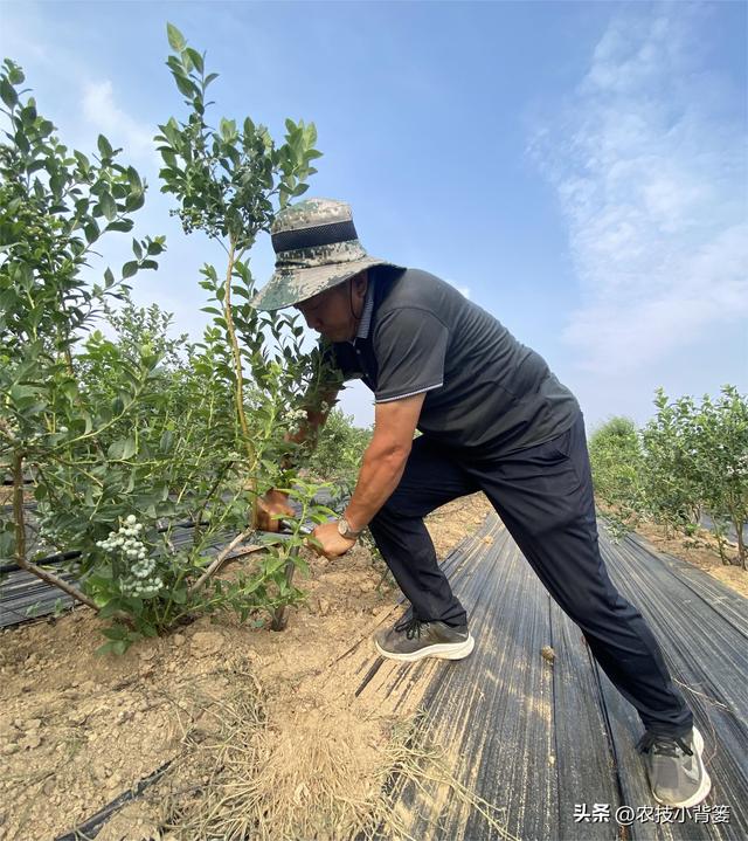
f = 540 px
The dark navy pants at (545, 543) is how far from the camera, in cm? 119.2
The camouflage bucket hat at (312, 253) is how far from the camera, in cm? 124.2
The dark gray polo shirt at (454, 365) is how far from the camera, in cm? 127.0
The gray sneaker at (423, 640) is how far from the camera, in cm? 146.4
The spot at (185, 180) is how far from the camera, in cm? 124.4
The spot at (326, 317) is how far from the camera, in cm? 125.7
